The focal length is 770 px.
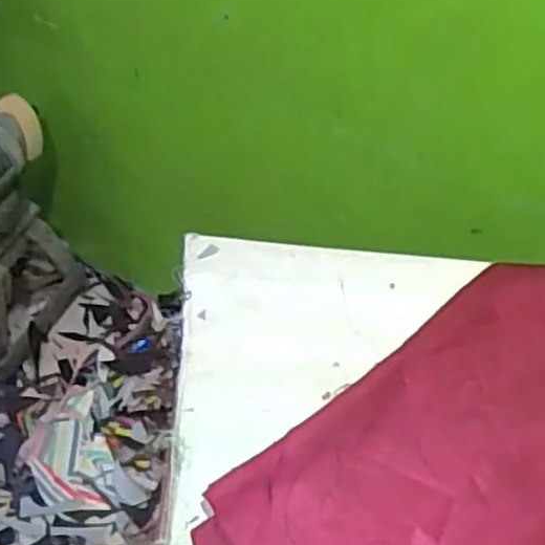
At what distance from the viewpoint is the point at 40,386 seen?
150.2 centimetres

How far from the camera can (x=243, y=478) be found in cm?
65.8

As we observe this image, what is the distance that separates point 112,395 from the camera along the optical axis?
1518mm

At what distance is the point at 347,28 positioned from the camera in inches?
43.67

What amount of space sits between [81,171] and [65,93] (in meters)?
0.17

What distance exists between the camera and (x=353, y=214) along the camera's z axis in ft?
4.18

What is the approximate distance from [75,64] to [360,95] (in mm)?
526

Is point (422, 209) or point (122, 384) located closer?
point (422, 209)

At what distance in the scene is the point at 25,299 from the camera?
1.63 metres

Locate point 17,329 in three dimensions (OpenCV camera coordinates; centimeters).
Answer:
(-52.3, 11.7, 155.1)

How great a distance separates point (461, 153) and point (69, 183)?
31.41 inches

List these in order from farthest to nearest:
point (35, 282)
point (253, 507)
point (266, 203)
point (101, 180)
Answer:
point (35, 282) > point (101, 180) > point (266, 203) > point (253, 507)

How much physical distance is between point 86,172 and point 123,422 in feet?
1.64

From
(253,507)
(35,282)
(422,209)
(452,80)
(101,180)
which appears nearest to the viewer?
(253,507)

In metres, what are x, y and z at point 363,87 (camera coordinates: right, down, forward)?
(0.130, -0.267, 1.145)

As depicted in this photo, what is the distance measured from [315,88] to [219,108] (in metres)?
0.20

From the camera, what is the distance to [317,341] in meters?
0.78

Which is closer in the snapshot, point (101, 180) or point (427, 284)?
point (427, 284)

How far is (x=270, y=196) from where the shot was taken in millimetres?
1334

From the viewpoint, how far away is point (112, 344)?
1.59 m

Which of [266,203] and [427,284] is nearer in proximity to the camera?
[427,284]

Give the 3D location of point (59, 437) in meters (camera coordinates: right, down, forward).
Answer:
(-0.405, 0.313, 1.430)

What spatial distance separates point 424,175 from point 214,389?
1.945ft
